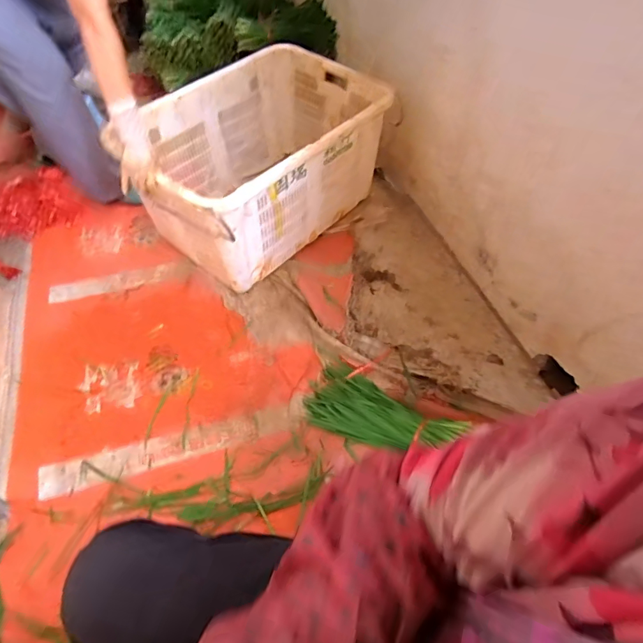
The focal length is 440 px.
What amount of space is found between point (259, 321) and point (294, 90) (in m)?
0.76

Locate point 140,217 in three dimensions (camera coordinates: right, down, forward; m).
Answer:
(-0.563, -0.321, 1.350)

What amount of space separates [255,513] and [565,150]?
2.905ft

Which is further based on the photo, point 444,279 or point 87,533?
point 444,279

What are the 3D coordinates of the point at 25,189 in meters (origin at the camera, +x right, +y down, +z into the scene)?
(-0.915, -0.407, 1.344)

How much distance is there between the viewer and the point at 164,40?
150.7cm

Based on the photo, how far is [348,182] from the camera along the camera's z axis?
1267 millimetres

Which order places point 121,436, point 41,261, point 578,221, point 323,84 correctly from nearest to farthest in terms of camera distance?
point 578,221 < point 121,436 < point 41,261 < point 323,84

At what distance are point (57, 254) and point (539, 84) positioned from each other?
4.077ft

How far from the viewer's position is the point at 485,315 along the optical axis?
1.15 m

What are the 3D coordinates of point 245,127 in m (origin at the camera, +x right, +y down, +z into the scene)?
(-0.239, -0.608, 1.368)

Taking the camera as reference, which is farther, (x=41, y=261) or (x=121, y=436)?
(x=41, y=261)

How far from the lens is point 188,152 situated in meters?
1.27

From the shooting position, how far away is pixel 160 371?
1031mm

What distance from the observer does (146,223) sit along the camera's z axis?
52.60 inches

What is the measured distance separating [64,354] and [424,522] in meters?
1.04

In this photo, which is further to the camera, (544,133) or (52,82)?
(52,82)

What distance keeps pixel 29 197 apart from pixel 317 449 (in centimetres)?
116.6

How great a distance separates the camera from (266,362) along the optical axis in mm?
1070

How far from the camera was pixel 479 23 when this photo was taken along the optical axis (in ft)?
2.91

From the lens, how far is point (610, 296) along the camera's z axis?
80.2 cm

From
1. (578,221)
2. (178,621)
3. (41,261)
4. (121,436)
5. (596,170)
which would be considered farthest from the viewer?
(41,261)

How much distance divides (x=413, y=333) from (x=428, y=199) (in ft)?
1.41
